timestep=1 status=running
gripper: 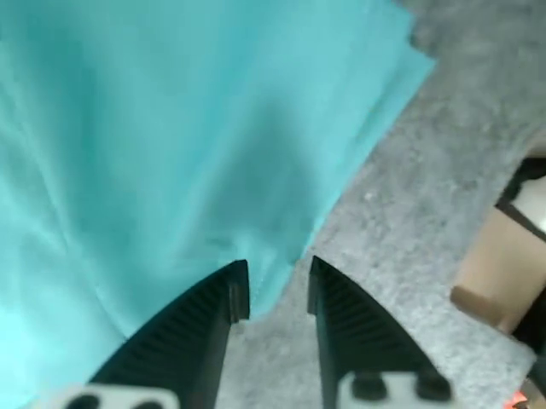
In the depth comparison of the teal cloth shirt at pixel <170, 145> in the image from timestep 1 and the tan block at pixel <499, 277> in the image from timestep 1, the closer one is the teal cloth shirt.
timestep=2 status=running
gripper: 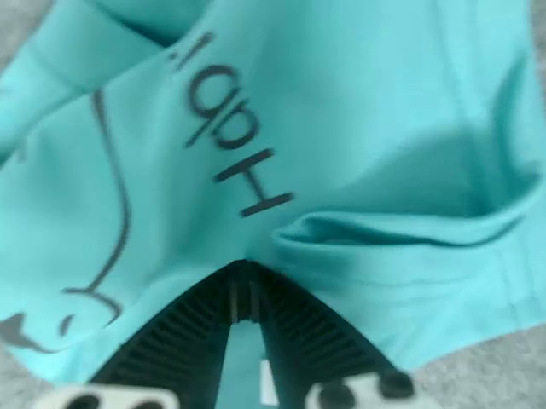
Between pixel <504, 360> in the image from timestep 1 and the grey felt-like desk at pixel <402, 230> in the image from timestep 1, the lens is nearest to the grey felt-like desk at pixel <402, 230> in the image from timestep 1.
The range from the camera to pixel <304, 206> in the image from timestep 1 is 12.2 centimetres.
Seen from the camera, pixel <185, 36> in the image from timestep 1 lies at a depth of 9.9 centimetres.
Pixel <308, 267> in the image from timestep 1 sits 13.6 centimetres from the camera.
